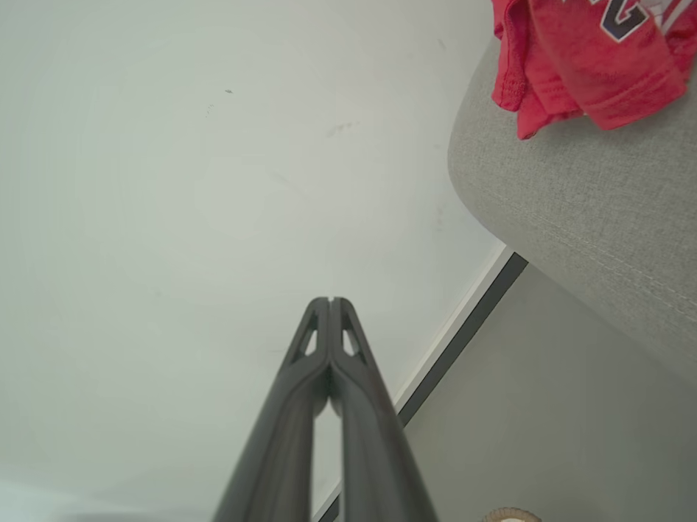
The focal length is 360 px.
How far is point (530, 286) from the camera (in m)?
0.664
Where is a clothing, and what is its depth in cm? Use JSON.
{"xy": [591, 54], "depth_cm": 16.4}
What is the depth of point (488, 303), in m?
0.701
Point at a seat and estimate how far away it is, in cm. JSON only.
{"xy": [660, 212], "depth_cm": 17.1}
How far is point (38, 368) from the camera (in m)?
0.692
